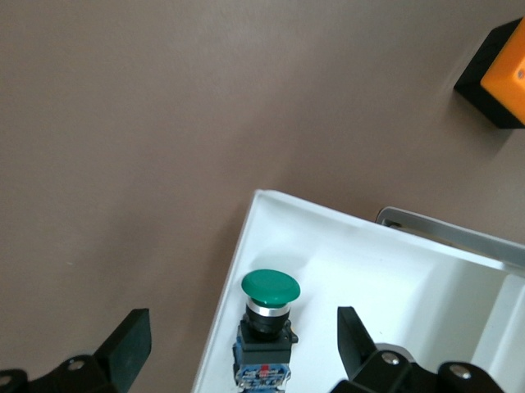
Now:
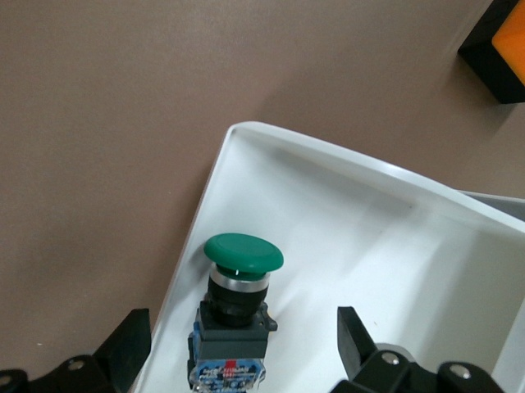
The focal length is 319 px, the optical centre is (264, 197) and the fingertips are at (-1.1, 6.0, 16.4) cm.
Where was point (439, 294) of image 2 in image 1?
[432, 309]
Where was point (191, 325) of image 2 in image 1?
[234, 338]
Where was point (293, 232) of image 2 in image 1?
[308, 267]
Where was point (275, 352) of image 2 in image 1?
[299, 356]
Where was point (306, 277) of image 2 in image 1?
[322, 298]
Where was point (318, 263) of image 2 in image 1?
[330, 288]
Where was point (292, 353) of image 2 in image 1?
[313, 357]
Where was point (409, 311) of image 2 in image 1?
[409, 323]
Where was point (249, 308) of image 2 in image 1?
[276, 327]
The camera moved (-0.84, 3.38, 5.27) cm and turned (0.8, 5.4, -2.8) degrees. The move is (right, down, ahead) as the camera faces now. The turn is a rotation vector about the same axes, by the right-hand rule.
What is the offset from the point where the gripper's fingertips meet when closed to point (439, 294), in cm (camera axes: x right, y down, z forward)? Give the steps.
Same point in image 1: (432, 309)
Lens distortion: small
Corrected for the turn = (432, 309) rotated by (-0.8, -5.4, 2.8) degrees = (391, 316)
Shift in x = 391 - 439 = -48 px
Pixels from centre = 391 - 264 = 127 px
Depth = (focal length * move right - pixels from centre * move ahead) / shift = (319 * (-0.84) - 127 * 5.27) / (-48) = (-267.96 - 669.29) / (-48) = -937.25 / (-48) = 19.5 cm
Right of the camera = (x - centre x) * depth / focal length = (439 - 264) * 19.5 / 319 = 10.7 cm
Down from the camera = (y - centre y) * depth / focal length = (294 - 197) * 19.5 / 319 = 5.9 cm
Offset = (right, down, depth) - fingertips = (10.7, 5.9, 19.5) - (-1.1, 6.0, 16.4) = (11.8, -0.1, 3.1) cm
Would closing now pinch that exact spot? no
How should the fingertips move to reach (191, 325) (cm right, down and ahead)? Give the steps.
Same point in image 1: (234, 338)
Lens distortion: small
Corrected for the turn = (234, 338) rotated by (-0.8, -5.4, 2.8) degrees = (196, 343)
Shift in y = 343 - 325 = 18 px
Pixels from centre = 343 - 197 = 146 px
Depth = (focal length * move down - pixels from centre * move ahead) / shift = (319 * 3.38 - 146 * 5.27) / 18 = (1078.22 - 769.42) / 18 = 308.8 / 18 = 17.2 cm
Right of the camera = (x - centre x) * depth / focal length = (191 - 264) * 17.2 / 319 = -3.9 cm
Down from the camera = (y - centre y) * depth / focal length = (325 - 197) * 17.2 / 319 = 6.9 cm
Offset = (right, down, depth) - fingertips = (-3.9, 6.9, 17.2) - (-1.1, 6.0, 16.4) = (-2.8, 0.9, 0.8) cm
Would closing now pinch that exact spot? maybe
